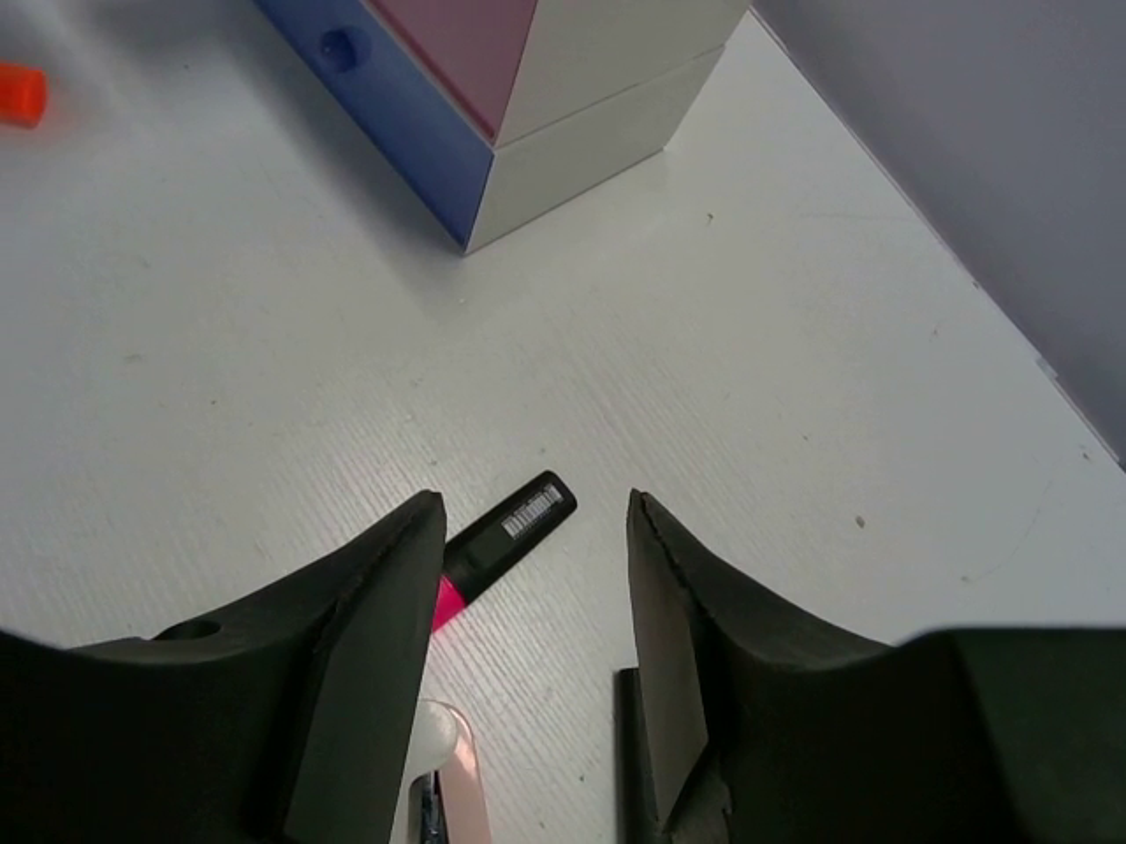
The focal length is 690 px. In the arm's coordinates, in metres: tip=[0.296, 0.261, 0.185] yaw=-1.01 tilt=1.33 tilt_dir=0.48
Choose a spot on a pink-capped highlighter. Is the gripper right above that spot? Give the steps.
Pink-capped highlighter: pixel (502, 533)
Going straight down, the gripper lands at: (430, 627)
Gap right in the image ~ 0.027 m
Gap up in the image ~ 0.041 m
Image right, in the arm's axes = (cos(yaw), sin(yaw)) = (cos(-1.01), sin(-1.01)) = (0.532, -0.847)
Image up, in the arm's axes = (-sin(yaw), cos(yaw)) = (0.847, 0.532)
Move = gap right * image right + gap up * image up = 0.027 * (0.532, -0.847) + 0.041 * (0.847, 0.532) = (0.049, -0.001) m
Target = tip + move = (0.296, 0.261) + (0.049, -0.001) = (0.345, 0.260) m
Distance to move = sqrt(0.049**2 + (-0.001)**2) = 0.049 m
Lined up (within 0.02 m)? 0.049 >= 0.02, so no
